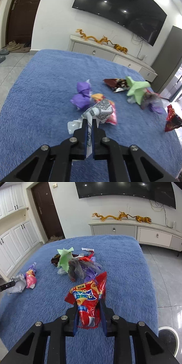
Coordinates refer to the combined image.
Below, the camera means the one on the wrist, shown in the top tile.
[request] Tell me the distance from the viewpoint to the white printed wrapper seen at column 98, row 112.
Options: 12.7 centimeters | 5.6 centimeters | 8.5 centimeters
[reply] 12.7 centimeters
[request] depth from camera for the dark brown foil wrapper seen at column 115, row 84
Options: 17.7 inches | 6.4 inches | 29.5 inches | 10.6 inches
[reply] 10.6 inches
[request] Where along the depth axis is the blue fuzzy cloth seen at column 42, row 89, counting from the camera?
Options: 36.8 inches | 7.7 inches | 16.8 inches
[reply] 7.7 inches
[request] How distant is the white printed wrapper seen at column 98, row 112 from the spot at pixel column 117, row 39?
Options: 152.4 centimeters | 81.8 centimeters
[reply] 152.4 centimeters
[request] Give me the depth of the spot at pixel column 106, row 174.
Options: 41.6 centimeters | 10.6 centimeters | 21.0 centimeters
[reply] 10.6 centimeters
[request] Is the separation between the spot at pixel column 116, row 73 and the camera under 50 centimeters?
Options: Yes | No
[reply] Yes
